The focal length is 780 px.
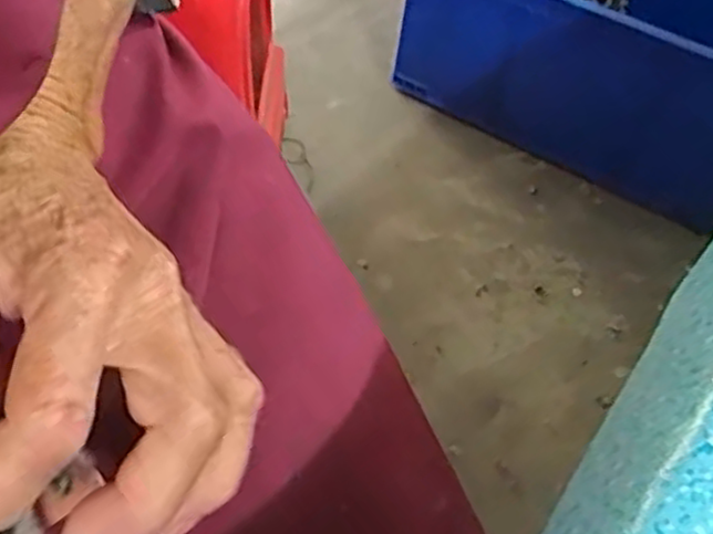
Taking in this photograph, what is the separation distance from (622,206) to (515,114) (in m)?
0.213

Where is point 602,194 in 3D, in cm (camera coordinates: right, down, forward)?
(37.5, -11.5, 121.4)

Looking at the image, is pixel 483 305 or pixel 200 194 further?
pixel 483 305

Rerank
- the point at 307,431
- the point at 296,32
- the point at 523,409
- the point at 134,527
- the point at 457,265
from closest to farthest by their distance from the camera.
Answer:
the point at 134,527
the point at 307,431
the point at 523,409
the point at 457,265
the point at 296,32

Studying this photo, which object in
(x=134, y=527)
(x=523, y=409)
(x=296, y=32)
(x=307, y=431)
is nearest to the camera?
(x=134, y=527)

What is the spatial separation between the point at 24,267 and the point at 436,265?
968 mm

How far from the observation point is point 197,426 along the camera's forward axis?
0.202 metres

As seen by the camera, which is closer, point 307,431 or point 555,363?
point 307,431

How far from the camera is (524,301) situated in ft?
3.612

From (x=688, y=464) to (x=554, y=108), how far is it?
3.554 feet

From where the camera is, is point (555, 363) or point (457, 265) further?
point (457, 265)

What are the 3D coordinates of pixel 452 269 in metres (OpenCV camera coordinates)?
(0.136, 0.000, 1.143)

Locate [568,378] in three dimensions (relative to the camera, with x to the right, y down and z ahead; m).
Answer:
(0.266, 0.138, 1.026)

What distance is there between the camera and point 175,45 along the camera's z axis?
1.204 ft

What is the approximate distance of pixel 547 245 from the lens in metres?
1.166

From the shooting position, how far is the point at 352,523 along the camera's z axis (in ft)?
0.985

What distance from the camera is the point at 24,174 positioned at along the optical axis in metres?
0.214

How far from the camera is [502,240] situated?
1169 millimetres

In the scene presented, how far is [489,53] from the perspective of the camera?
118.0 cm

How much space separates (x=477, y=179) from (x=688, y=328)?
1042mm

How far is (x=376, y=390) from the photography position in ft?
1.134

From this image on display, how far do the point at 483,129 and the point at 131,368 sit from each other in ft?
3.705

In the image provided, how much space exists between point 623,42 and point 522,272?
13.62 inches
